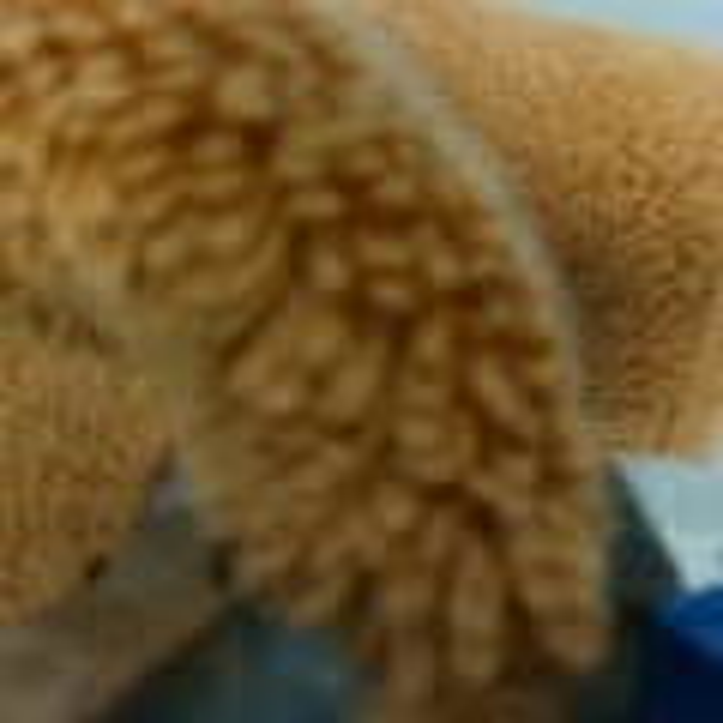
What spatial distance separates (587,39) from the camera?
5.11 inches

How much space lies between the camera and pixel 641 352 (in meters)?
0.14

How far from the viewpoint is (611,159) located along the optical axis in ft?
0.43

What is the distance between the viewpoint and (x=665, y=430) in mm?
148

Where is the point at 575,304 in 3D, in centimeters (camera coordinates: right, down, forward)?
(2.8, -1.3, 13.9)

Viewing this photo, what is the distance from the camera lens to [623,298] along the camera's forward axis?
139mm

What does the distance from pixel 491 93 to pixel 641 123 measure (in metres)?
0.02

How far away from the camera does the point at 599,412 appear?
146 mm

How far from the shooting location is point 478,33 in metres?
0.13

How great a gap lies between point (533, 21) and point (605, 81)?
0.01 m

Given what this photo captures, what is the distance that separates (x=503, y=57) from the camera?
12.8 cm

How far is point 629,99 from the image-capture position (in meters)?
0.13

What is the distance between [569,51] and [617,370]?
0.05 m

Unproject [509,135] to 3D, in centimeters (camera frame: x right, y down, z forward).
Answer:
(1.7, -3.6, 12.9)

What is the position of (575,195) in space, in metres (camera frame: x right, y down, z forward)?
(0.027, -0.028, 0.133)
